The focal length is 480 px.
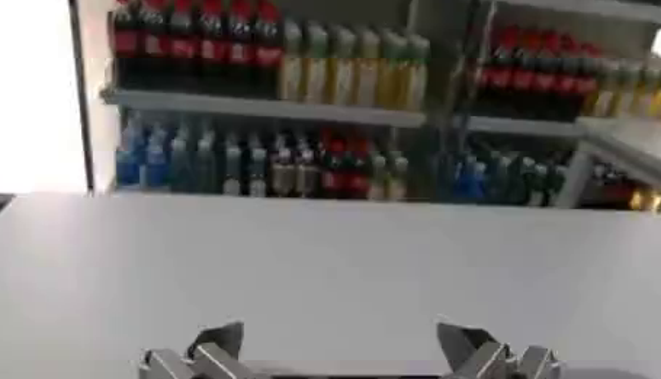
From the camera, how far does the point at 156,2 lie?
4.073ft

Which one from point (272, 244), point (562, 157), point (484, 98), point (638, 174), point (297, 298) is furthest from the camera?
point (562, 157)

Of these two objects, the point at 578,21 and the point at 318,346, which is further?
the point at 578,21

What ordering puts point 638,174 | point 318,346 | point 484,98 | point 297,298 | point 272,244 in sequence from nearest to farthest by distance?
1. point 318,346
2. point 297,298
3. point 272,244
4. point 638,174
5. point 484,98

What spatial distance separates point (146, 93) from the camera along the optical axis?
122.6 cm

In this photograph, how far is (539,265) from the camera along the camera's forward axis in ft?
1.826

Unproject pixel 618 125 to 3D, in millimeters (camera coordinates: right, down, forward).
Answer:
(760, -168, 1296)

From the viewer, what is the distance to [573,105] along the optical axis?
1.525 metres

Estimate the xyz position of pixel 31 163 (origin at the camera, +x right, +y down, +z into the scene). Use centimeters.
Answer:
(-117.8, -10.3, 184.6)

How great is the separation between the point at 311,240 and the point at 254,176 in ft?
2.865

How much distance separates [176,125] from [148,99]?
229mm

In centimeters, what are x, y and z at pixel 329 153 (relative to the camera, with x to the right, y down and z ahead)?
(-0.5, -10.4, 140.7)

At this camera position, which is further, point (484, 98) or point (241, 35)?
point (484, 98)

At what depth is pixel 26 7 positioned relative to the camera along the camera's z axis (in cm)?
164.0

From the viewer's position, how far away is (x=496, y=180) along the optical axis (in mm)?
1534

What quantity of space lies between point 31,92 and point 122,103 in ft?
2.544

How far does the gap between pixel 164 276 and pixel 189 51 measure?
91.4cm

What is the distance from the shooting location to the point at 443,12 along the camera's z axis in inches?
52.94

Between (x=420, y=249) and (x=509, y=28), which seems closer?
(x=420, y=249)

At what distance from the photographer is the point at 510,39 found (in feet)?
4.732

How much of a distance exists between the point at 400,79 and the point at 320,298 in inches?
40.89

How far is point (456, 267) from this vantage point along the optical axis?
1.720 feet

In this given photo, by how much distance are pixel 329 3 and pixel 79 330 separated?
1408mm
